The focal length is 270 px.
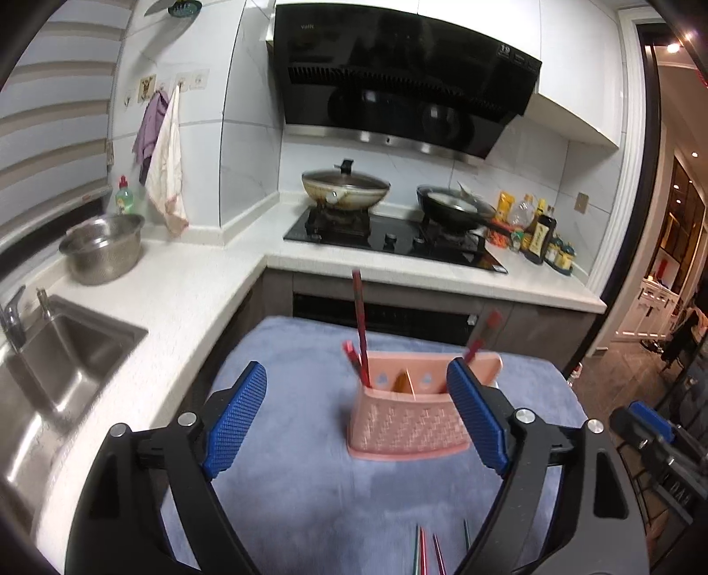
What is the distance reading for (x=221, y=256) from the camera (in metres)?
0.654

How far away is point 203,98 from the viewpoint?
1.637 ft

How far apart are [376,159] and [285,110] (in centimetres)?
45.3

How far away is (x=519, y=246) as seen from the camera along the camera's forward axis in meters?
1.093

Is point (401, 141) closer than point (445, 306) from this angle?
No

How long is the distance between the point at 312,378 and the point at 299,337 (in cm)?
10.9

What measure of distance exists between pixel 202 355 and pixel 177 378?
0.082 metres

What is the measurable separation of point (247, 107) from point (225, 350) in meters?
0.692

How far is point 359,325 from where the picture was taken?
0.287 metres

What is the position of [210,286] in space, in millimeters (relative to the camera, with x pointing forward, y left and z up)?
(531, 312, 1)

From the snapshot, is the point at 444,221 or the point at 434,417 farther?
the point at 444,221

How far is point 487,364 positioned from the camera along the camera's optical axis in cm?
31.6

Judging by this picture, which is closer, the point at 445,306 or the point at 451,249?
the point at 445,306

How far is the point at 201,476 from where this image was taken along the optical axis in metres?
0.049

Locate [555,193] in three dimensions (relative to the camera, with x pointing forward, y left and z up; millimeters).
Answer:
(1122, -1096, 507)

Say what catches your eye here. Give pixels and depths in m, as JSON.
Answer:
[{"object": "blue cloth", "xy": [310, 487], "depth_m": 0.266}, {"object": "red chopstick", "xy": [359, 325], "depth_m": 0.287}, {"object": "pink basket", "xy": [409, 423], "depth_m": 0.274}]

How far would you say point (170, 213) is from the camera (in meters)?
0.600

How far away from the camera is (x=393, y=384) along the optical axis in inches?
12.70
